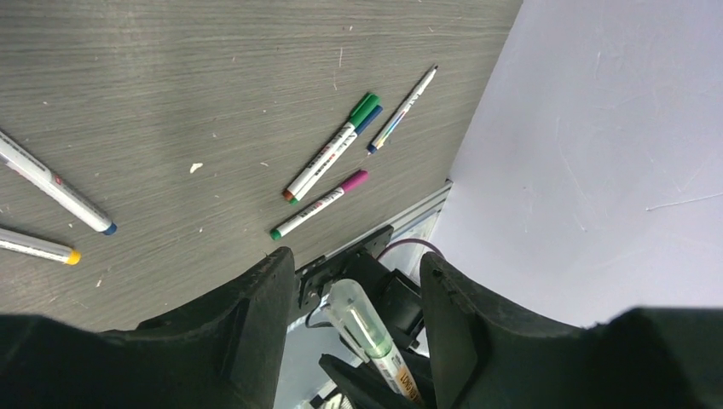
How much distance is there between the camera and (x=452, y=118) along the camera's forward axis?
1.899 feet

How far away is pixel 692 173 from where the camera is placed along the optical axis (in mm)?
510

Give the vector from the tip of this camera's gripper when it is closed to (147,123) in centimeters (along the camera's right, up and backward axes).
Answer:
(-12.9, 6.9, -7.6)

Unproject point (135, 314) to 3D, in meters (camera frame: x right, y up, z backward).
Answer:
(-0.188, -0.090, -0.304)

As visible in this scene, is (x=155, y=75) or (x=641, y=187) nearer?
(x=155, y=75)

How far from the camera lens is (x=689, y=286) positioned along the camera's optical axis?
0.561 metres

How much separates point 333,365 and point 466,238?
65.4 centimetres

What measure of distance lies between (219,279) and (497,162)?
20.92 inches

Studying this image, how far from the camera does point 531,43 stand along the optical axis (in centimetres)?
57.1

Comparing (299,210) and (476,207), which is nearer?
(299,210)

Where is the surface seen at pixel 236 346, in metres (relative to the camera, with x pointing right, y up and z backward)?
(-0.025, -0.028, -0.075)

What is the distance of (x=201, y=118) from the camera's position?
25.2cm

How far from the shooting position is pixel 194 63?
22.7cm

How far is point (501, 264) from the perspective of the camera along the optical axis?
76.2cm

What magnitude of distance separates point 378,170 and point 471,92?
0.219 m

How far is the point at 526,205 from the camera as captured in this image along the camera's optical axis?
68.2cm

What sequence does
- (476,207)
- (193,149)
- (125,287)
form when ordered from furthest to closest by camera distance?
(476,207) > (125,287) > (193,149)

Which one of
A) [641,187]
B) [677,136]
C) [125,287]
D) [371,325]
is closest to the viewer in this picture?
[371,325]

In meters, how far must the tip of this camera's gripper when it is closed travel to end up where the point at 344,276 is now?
0.410

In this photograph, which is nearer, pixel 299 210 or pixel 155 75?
pixel 155 75

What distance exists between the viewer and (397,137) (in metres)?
0.478

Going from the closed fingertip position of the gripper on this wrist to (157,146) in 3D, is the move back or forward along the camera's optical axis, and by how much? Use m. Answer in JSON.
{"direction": "forward", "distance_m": 0.088}

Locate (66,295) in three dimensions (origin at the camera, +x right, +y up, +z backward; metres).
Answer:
(-0.199, -0.060, -0.246)

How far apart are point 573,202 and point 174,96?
2.059 feet

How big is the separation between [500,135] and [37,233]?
2.112ft

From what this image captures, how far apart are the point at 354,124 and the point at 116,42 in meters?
0.221

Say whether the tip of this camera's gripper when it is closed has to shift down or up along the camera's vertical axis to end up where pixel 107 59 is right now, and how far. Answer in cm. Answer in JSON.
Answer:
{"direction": "up", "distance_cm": 9.5}
